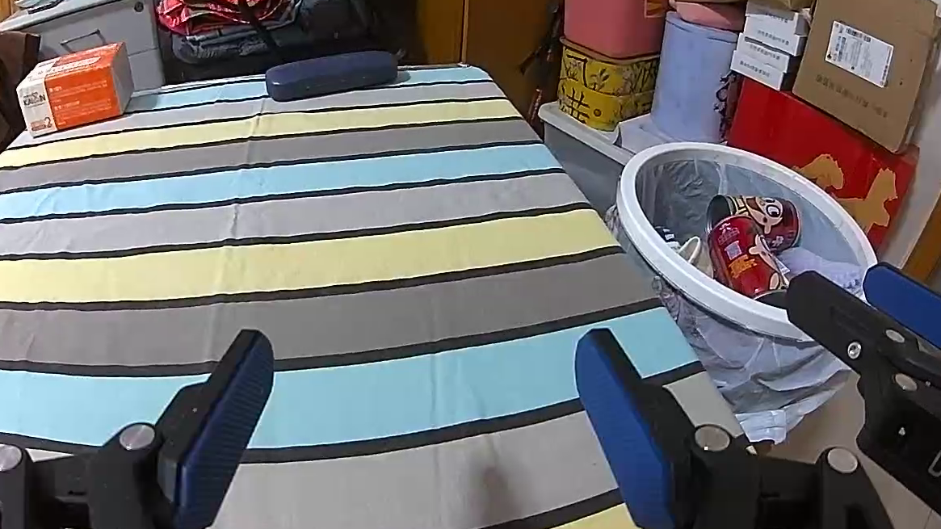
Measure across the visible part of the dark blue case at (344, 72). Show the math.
True span ≈ 14.4 cm
Opposite edges: (265, 85), (398, 64)
Span in the image = sqrt((398 - 265)^2 + (85 - 64)^2) = 135 px
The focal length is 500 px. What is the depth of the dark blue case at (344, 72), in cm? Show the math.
Depth = focal length * true span / span in the image = 500 * 14.4 / 135 = 53.3 cm
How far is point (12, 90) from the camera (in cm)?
78.4
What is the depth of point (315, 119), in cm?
45.9
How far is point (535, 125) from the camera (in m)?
1.186
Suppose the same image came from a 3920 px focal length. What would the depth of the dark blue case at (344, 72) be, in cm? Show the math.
Depth = focal length * true span / span in the image = 3920 * 14.4 / 135 = 418.1 cm
